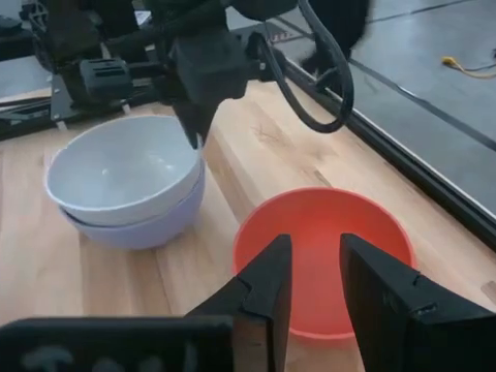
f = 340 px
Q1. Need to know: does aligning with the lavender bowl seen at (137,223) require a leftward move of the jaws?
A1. Yes.

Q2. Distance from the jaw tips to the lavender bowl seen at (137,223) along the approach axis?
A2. Something like 17.6 cm.

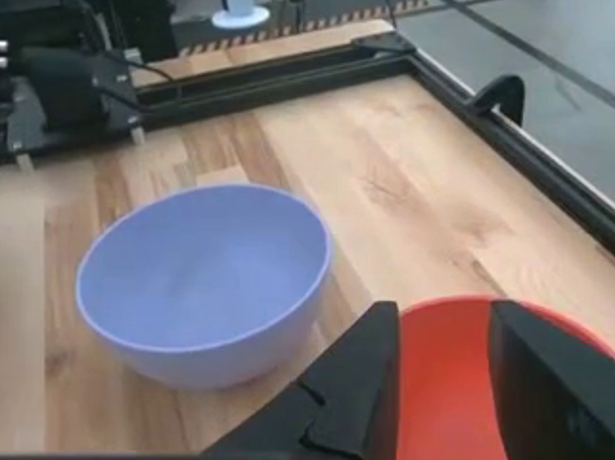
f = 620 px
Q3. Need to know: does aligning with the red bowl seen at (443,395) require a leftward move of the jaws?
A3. No.

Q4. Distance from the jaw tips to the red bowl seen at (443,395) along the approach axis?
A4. Something like 20.4 cm.

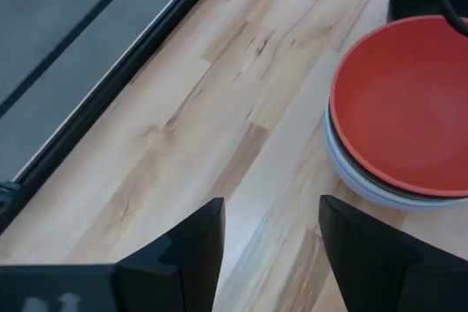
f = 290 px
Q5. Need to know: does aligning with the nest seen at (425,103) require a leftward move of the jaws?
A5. No.

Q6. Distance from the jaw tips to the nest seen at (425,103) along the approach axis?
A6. Something like 17.2 cm.

